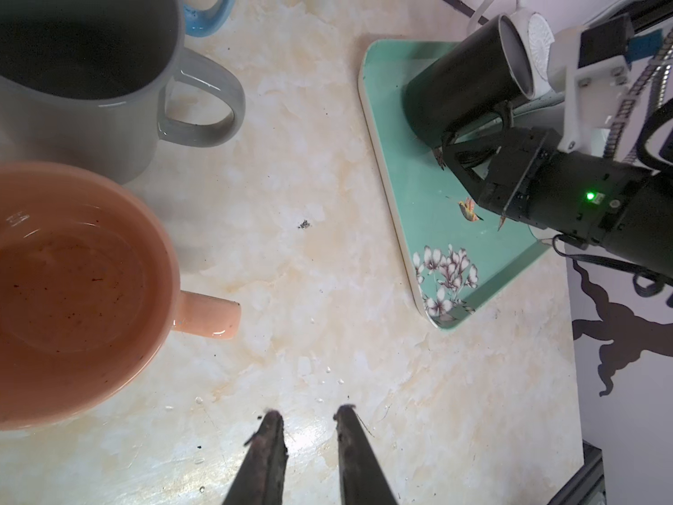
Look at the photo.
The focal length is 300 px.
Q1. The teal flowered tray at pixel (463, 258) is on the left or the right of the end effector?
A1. Right.

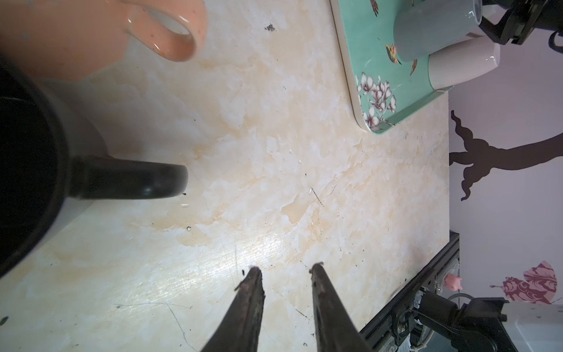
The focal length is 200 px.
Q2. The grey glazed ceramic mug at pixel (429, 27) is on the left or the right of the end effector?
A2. Right.

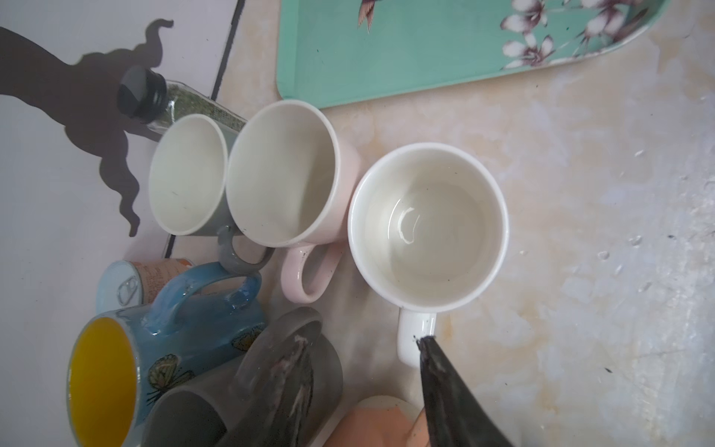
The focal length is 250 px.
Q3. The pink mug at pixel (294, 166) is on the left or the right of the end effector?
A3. Left.

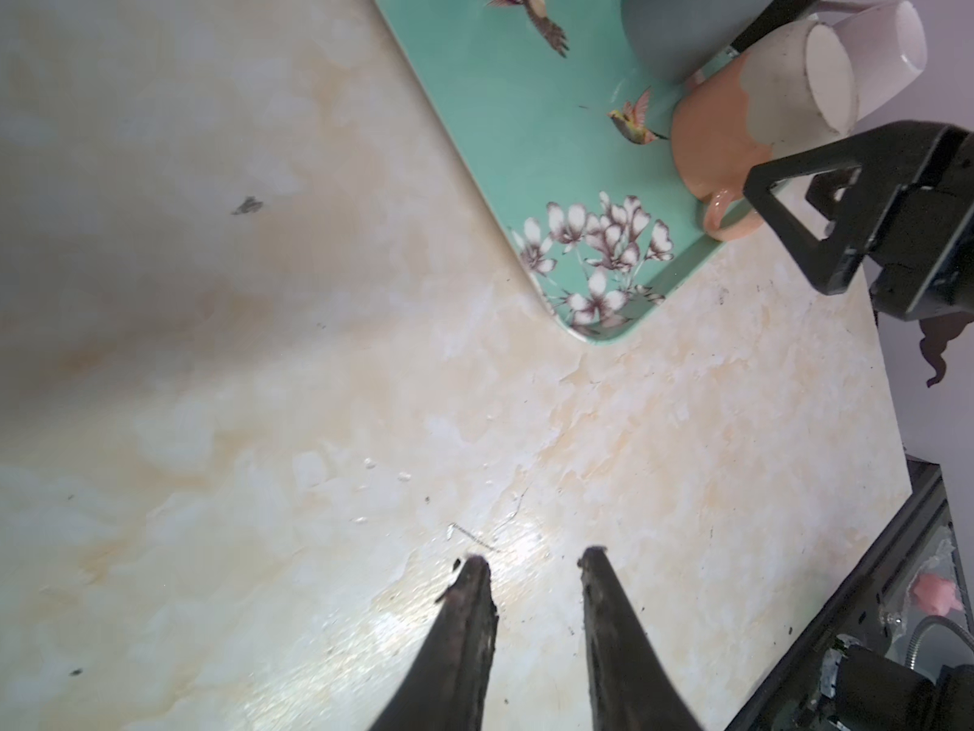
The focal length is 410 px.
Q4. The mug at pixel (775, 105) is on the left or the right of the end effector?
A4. Right.

